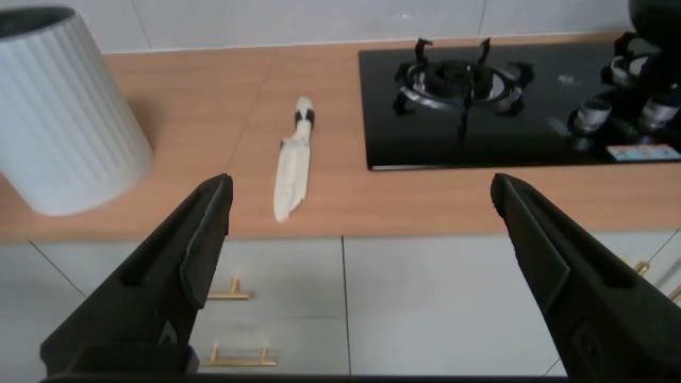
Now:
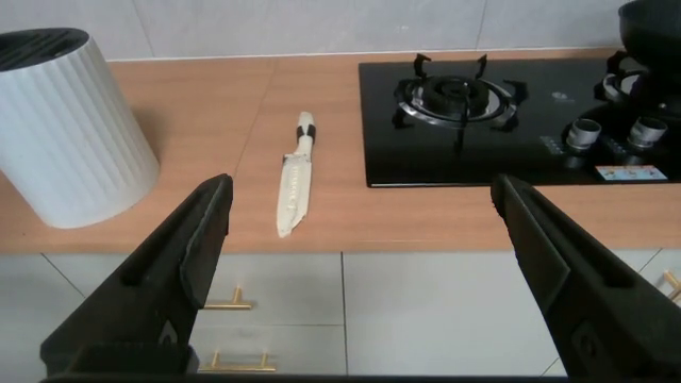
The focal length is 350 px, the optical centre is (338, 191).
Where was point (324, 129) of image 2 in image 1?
[323, 114]
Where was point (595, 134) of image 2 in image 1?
[605, 114]
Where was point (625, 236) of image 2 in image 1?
[639, 218]
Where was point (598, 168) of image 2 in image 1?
[609, 148]
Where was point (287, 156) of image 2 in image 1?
[285, 141]
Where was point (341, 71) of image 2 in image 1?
[340, 59]
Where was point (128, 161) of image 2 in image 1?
[120, 146]
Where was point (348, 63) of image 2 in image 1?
[348, 51]
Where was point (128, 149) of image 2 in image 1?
[120, 134]
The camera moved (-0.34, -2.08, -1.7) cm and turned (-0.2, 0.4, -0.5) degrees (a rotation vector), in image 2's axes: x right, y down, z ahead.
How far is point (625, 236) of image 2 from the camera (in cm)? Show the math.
Match in image 1: (639, 218)
Lens distortion: small
Without the rotation = (639, 218) rotated by (0.2, -0.4, 0.5) degrees = (634, 219)
Disparity in y = 219 - 236 = -17 px
Pixels from centre = 219 - 191 = 28 px
Depth = (focal length * move down - pixels from centre * move ahead) / disparity = (350 * (-2.08) - 28 * (-1.7)) / (-17) = (-728 - (-47.6)) / (-17) = -680.4 / (-17) = 40.0 cm
